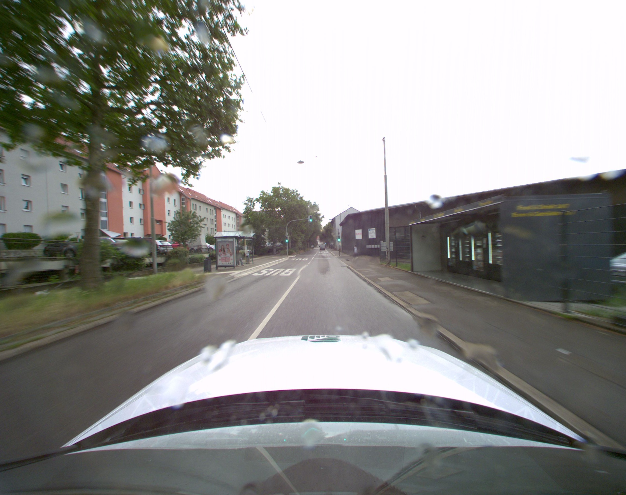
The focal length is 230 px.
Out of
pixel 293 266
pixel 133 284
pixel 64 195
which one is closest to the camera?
pixel 133 284

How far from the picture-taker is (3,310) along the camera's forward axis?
418cm

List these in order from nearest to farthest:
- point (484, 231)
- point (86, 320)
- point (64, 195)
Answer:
point (86, 320) < point (484, 231) < point (64, 195)

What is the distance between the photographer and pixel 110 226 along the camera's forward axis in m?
34.4

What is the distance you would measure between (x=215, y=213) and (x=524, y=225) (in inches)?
2904

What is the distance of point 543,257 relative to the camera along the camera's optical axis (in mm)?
5724

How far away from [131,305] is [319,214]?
214ft

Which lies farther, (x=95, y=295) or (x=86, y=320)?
(x=95, y=295)

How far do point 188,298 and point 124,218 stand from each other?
42.3 m

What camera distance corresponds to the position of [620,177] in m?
15.3

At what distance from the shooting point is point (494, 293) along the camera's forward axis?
20.1 feet

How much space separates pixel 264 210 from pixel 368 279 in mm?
39466

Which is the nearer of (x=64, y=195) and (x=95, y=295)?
(x=95, y=295)

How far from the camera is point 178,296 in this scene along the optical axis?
7319 mm

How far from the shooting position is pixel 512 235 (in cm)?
569

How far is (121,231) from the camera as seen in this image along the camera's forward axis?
1404 inches

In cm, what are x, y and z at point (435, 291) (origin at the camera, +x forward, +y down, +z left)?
(716, 136, -361)

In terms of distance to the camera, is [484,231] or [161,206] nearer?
[484,231]

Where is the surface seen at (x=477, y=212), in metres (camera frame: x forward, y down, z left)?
(8.51, -1.20, -5.81)

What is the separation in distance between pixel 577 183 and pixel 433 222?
14.1 metres

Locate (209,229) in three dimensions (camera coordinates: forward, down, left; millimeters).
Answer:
(65551, -4508, 30232)

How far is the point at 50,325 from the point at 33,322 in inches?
10.7

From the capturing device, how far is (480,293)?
6.34 meters
